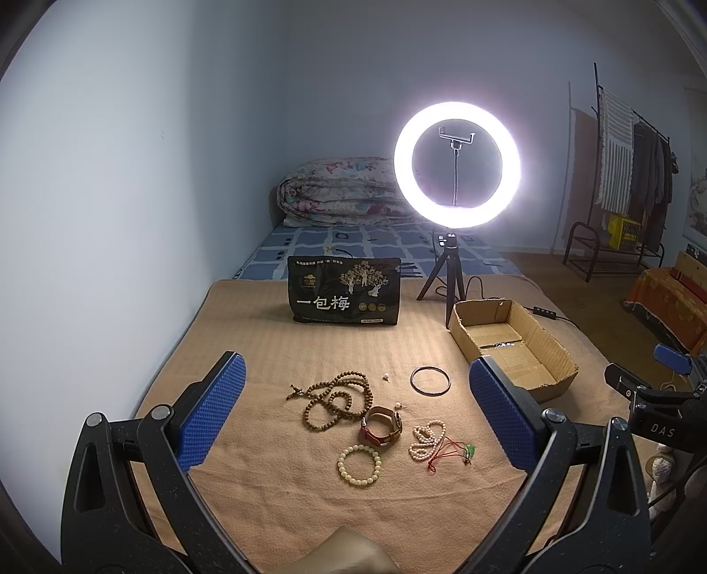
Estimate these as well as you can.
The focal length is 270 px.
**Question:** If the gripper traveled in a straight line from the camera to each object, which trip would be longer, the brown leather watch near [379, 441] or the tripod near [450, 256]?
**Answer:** The tripod

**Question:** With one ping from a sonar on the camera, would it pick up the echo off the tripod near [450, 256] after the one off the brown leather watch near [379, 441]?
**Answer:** Yes

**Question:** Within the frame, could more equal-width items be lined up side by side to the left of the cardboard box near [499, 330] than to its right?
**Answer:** Yes

